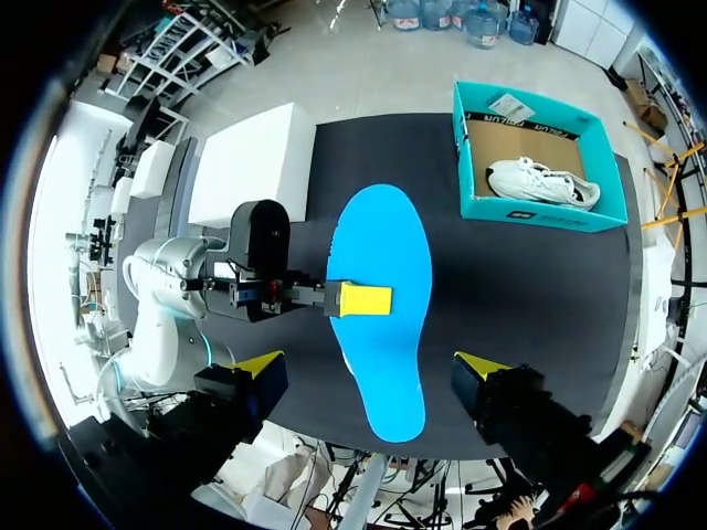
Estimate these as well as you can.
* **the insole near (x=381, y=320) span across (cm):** 8.0
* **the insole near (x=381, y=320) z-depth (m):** 0.185
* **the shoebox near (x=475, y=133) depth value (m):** 0.475
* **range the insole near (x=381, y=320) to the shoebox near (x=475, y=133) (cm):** 55.6
